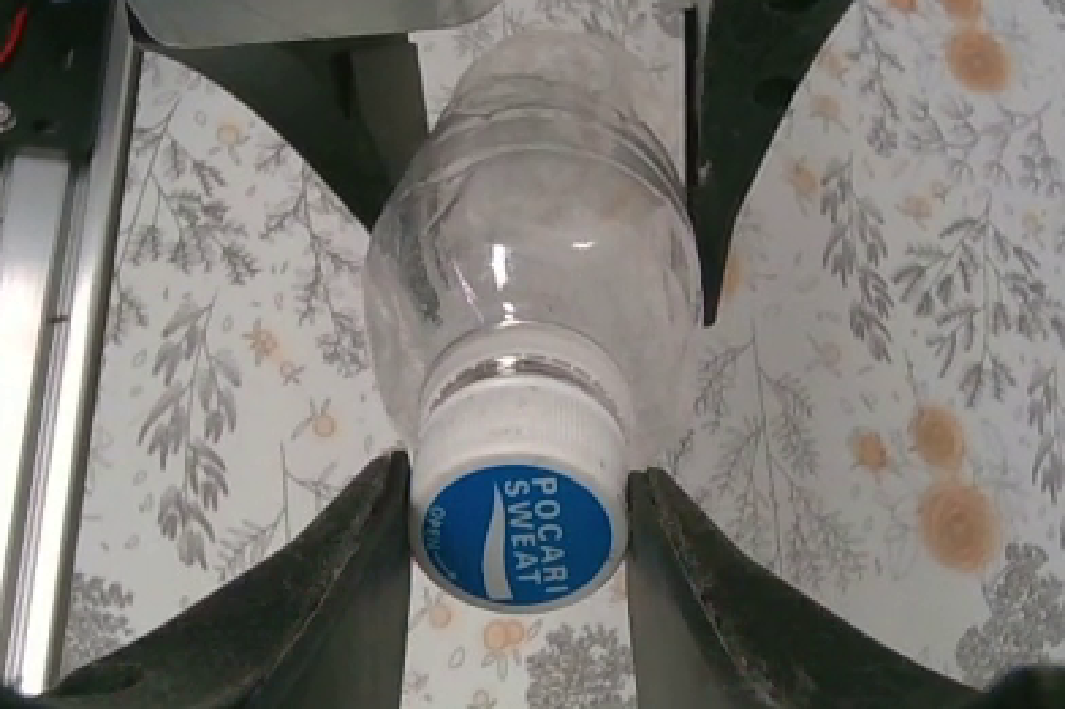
Question: Choose which is longer in real life, the bottle or the cap located at (522,457).
Answer: The bottle.

Question: How must the bottle located at (531,267) translate in the camera frame (left/right, up/down, forward/back) to arrive where the cap located at (522,457) is? Answer in centimeters. No need to be exact.
Answer: Left: 0 cm / down: 3 cm / back: 3 cm.

